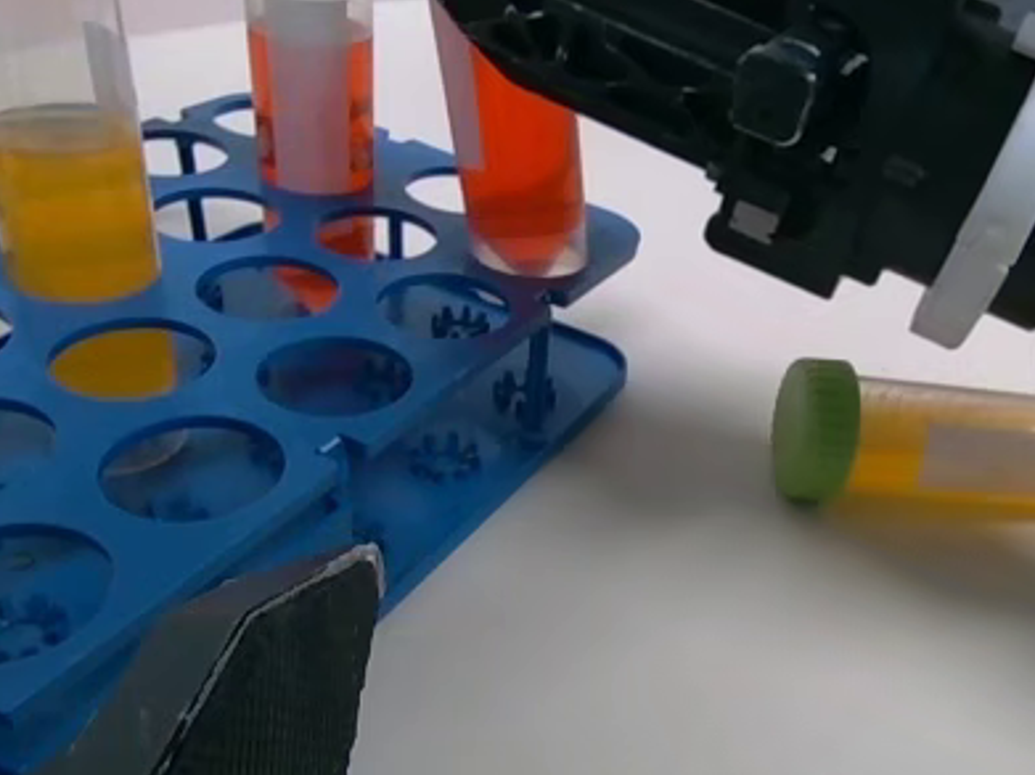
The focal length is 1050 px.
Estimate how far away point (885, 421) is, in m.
0.24
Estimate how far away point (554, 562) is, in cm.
22.2
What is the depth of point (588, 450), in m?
0.26
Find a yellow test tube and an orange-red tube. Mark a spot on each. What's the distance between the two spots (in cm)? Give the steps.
Yellow test tube: pixel (993, 437), depth: about 24.7 cm
Orange-red tube: pixel (308, 48), depth: about 23.5 cm
Offset across the image: about 18.1 cm
Depth offset = 24.7 - 23.5 = 1.2 cm
Straight-line distance = sqrt(offset across the image^2 + depth offset^2) = sqrt(18.1^2 + 1.2^2) = 18.1 cm
